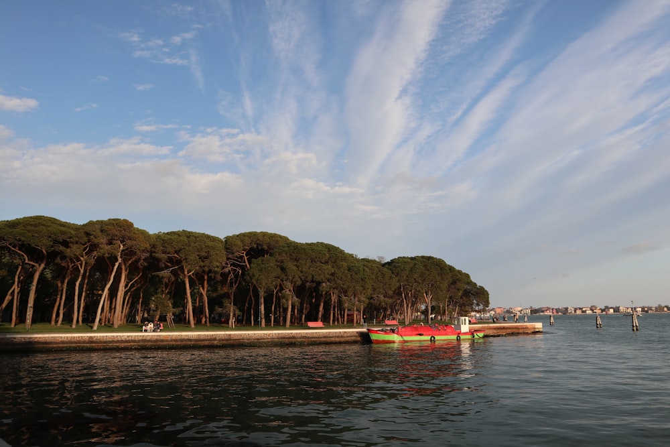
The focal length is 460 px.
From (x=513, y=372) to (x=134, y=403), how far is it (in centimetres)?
2249

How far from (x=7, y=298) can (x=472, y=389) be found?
5072 cm

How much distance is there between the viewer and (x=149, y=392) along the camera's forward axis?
21.3 meters

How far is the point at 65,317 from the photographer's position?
7719 cm

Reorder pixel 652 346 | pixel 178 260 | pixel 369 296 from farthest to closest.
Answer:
1. pixel 369 296
2. pixel 178 260
3. pixel 652 346

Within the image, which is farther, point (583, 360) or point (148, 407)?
point (583, 360)

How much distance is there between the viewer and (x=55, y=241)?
51781mm

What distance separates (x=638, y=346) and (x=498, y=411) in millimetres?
43185

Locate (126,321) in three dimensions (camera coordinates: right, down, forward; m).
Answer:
(-32.88, 15.41, 72.25)

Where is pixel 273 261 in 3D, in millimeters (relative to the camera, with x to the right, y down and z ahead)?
(-8709, 5367, 64438)

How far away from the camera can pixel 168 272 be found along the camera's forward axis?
59500 millimetres

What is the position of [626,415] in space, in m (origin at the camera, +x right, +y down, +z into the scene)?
(11.07, 7.27, 17.39)

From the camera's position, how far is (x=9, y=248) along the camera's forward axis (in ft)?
166

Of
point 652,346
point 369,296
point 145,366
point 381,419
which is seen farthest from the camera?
point 369,296

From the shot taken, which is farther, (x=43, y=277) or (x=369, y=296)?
(x=369, y=296)

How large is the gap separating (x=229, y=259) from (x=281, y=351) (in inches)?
1100

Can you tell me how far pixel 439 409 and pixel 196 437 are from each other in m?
9.52

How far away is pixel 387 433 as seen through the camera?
14.3m

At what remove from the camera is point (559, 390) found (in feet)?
74.3

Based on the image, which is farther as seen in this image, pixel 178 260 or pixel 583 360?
pixel 178 260

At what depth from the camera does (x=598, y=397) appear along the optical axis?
20.8 meters

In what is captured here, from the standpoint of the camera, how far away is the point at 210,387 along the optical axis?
2269cm

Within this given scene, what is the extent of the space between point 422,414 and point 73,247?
154 feet
